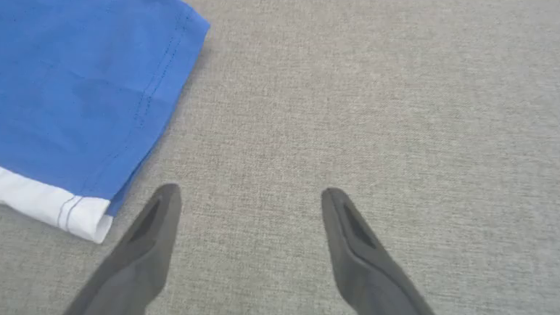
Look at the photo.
[INFO] farther from camera (the spot at (48, 238) vs the spot at (363, 65)): The spot at (363, 65)
[INFO] 3D distance between the spot at (557, 67) and the spot at (143, 235): 25.8 centimetres
[INFO] the spot at (99, 82) or the spot at (307, 190) in front: The spot at (307, 190)
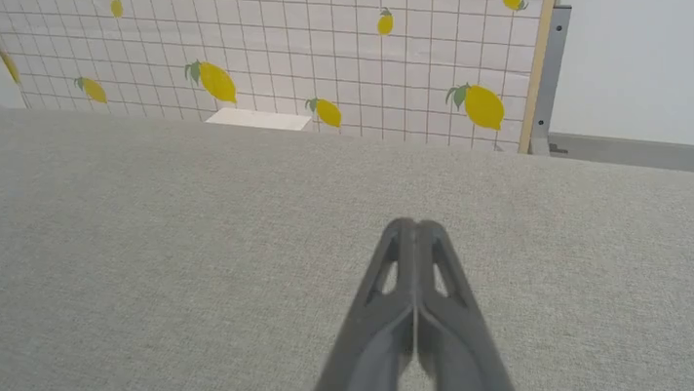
[INFO] farther from camera (the spot at (153, 348) vs the spot at (481, 43)): The spot at (481, 43)
[INFO] 3D distance between the spot at (76, 216) and the spot at (468, 133): 76.2 centimetres
[INFO] the spot at (150, 98) or the spot at (468, 133) in front: The spot at (468, 133)
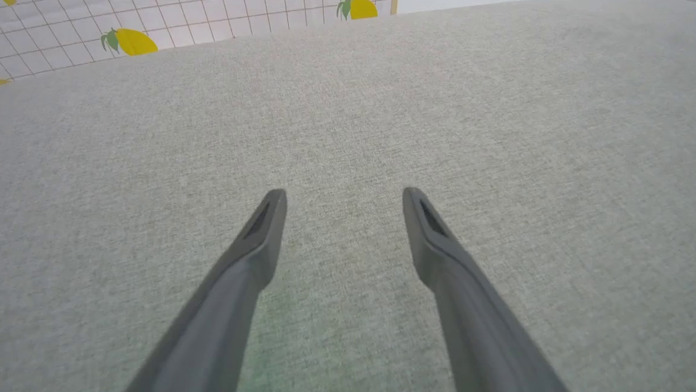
[INFO] farther from camera (the spot at (334, 70) vs the spot at (286, 141)): The spot at (334, 70)
[INFO] 3D distance between the spot at (286, 141) and the spot at (617, 377): 17.6 centimetres
[INFO] the spot at (617, 377) or the spot at (344, 93) in front: The spot at (617, 377)
